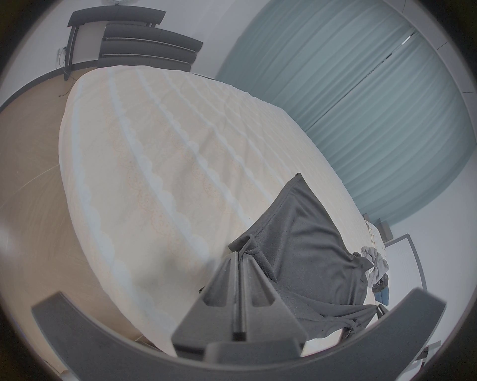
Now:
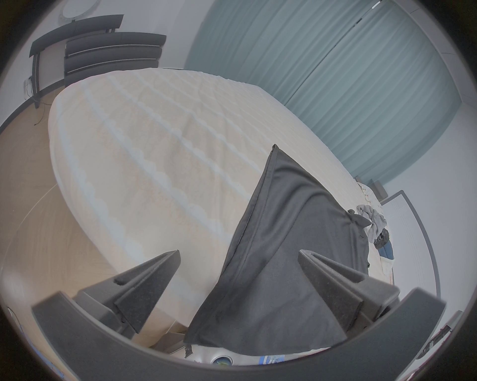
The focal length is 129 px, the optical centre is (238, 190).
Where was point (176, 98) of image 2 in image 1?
[200, 108]
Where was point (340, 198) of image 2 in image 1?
[346, 237]
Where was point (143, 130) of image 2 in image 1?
[158, 137]
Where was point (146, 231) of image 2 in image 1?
[138, 257]
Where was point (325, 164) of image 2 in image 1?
[337, 200]
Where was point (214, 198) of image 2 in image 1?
[220, 232]
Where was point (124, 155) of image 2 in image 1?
[131, 163]
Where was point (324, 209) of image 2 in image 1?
[331, 252]
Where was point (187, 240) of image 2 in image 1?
[182, 276]
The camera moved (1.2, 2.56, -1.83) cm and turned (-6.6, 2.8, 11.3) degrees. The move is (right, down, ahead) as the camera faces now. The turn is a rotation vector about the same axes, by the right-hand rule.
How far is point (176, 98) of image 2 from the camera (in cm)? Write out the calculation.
Same point in image 1: (200, 108)
Lens distortion: too large to triangulate
Estimated depth ≈ 25.6 cm
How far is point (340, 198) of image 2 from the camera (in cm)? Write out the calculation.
Same point in image 1: (346, 237)
Lens distortion: too large to triangulate
Estimated depth ≈ 44.4 cm
